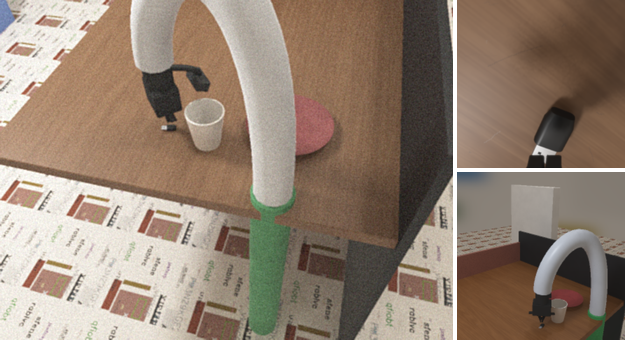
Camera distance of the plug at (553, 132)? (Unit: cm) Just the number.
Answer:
11.8
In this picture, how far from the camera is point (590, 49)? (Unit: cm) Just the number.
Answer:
10.9
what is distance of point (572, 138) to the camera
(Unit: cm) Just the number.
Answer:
13.0
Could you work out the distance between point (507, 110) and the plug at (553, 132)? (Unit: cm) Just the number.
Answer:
2.9
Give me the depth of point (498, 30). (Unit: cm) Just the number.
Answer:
11.0
